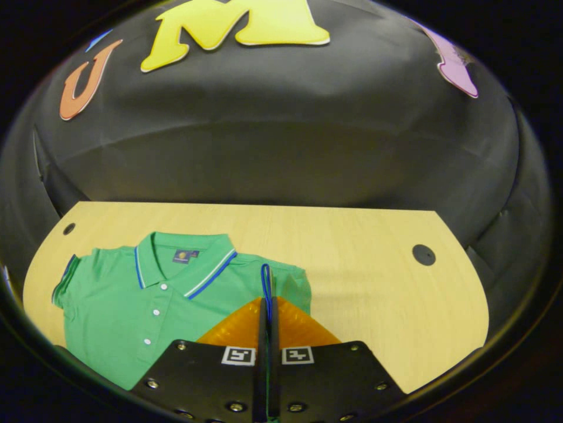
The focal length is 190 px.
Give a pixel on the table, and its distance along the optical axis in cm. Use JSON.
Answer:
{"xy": [362, 276], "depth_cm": 23.4}

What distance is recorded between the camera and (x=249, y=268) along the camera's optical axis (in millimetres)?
245

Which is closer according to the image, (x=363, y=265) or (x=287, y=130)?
(x=363, y=265)

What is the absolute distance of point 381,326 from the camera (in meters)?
0.16

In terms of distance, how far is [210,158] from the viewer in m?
0.32

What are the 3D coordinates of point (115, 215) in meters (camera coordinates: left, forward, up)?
(0.402, 0.323, -0.006)

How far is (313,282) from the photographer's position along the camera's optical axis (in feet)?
0.75

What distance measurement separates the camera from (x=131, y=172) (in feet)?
1.06

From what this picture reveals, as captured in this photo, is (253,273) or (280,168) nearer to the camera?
(253,273)

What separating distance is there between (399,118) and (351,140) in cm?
10.9

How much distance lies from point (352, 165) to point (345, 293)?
0.24 m

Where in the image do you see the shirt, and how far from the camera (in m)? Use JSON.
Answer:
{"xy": [139, 311], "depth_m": 0.155}

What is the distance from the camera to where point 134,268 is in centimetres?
21.1

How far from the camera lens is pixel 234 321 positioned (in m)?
0.09

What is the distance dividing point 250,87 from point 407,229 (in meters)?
0.41

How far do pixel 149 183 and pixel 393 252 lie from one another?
0.52 m

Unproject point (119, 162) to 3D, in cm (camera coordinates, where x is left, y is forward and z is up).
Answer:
(37.2, 30.0, 13.6)

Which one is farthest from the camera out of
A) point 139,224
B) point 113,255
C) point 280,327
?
point 139,224

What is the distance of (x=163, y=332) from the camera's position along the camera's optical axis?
5.58 inches
